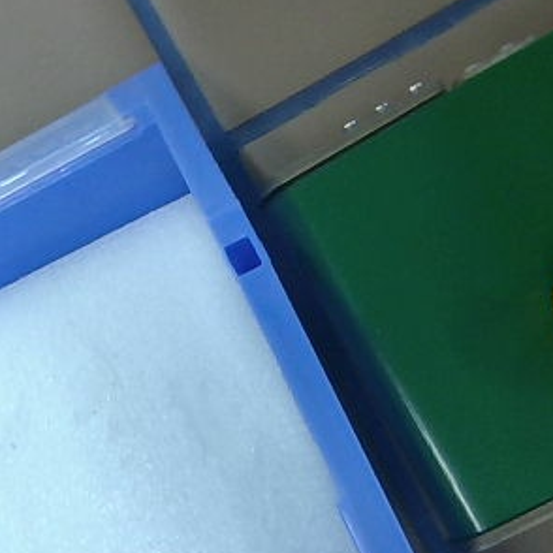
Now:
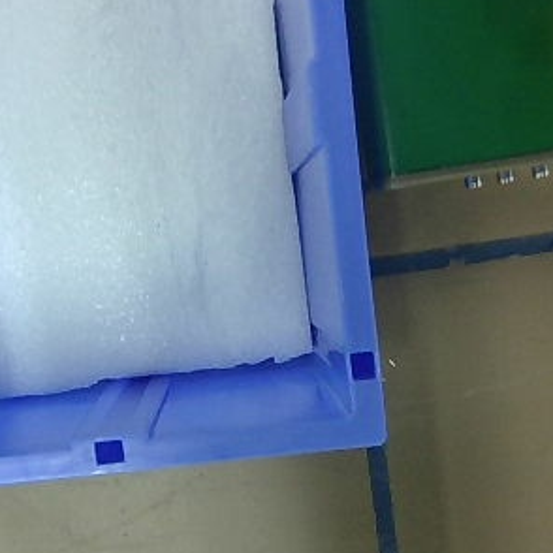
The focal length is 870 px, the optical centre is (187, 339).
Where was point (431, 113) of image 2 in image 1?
[493, 456]
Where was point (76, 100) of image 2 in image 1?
[113, 534]
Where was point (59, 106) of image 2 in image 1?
[98, 545]
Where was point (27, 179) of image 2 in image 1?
out of view
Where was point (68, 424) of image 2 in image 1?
out of view
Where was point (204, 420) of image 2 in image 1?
out of view
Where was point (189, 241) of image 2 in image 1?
out of view
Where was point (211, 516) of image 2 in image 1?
out of view
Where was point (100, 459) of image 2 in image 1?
out of view
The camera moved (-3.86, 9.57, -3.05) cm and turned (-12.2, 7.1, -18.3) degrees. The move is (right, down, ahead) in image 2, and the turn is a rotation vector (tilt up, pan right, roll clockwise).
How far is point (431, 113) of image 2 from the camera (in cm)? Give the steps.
Match in image 1: (493, 456)
Lens distortion: small
Without the rotation = (493, 456) rotated by (12.2, -7.1, 18.3) degrees = (353, 341)
Parallax in y = 341 - 113 = 228 px
Pixels from centre = 341 - 339 = 2 px
Depth = (focal length * move down - pixels from centre * move ahead) / parallax = (870 * 9.57 - 2 * (-3.05)) / 228 = (8325.9 - (-6.1)) / 228 = 8332 / 228 = 36.5 cm
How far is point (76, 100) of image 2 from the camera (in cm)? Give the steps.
Match in image 1: (113, 534)
Lens distortion: small
Without the rotation = (113, 534) rotated by (12.2, -7.1, 18.3) degrees = (-22, 301)
Parallax in y = 301 - 100 = 201 px
Pixels from centre = 301 - 339 = -38 px
Depth = (focal length * move down - pixels from centre * move ahead) / parallax = (870 * 9.57 - (-38) * (-3.05)) / 201 = (8325.9 - 115.9) / 201 = 8210 / 201 = 40.8 cm
